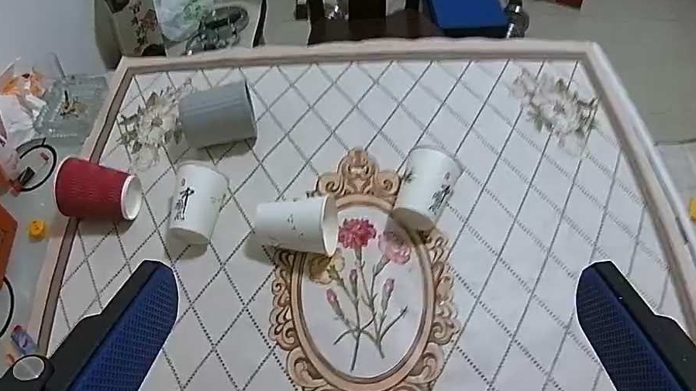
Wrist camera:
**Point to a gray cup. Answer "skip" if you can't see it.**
(218, 115)

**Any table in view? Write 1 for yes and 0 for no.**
1

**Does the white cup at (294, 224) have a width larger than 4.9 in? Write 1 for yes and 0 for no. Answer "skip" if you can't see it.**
0

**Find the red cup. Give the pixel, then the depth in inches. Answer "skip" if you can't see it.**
(94, 189), 21.9 in

